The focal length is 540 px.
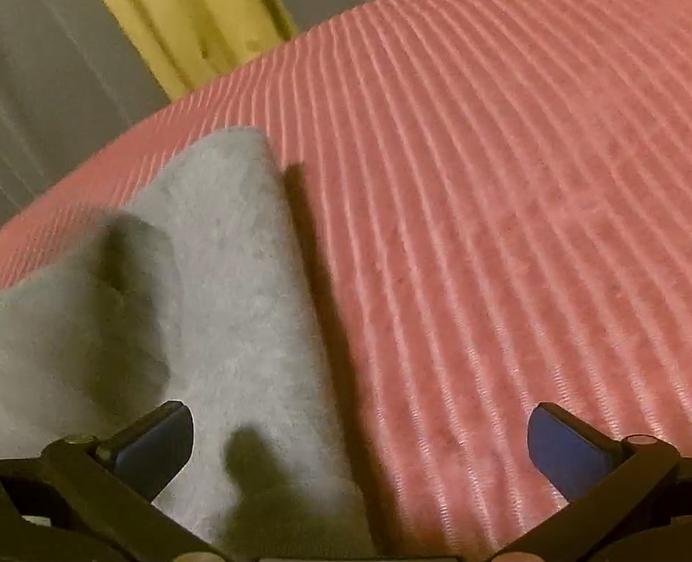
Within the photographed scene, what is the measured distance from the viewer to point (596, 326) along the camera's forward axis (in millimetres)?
185

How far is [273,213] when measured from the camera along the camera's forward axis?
0.828 feet

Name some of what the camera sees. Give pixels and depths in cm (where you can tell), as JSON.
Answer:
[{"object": "pants", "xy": [207, 312]}, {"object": "bare pink cover", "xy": [607, 225], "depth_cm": 21.1}]

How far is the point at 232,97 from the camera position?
0.502 meters

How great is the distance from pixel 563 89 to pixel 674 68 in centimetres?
6.9

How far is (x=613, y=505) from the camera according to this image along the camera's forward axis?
0.220 ft

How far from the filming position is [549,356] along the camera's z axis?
0.609 feet

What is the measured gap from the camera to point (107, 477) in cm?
7.6

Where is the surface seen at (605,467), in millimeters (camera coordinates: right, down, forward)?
(49, 35, 90)

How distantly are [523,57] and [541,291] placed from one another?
19.4 cm

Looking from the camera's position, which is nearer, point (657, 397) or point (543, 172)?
point (657, 397)

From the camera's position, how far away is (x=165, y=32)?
1.126 meters

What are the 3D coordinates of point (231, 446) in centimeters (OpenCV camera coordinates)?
(-4.1, 5.8, 18.1)

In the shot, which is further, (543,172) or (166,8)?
(166,8)

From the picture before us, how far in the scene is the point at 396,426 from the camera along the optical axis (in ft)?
0.645

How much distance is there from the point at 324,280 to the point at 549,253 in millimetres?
109

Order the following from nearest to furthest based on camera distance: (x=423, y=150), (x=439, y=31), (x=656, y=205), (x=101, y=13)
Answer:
(x=656, y=205) < (x=423, y=150) < (x=439, y=31) < (x=101, y=13)
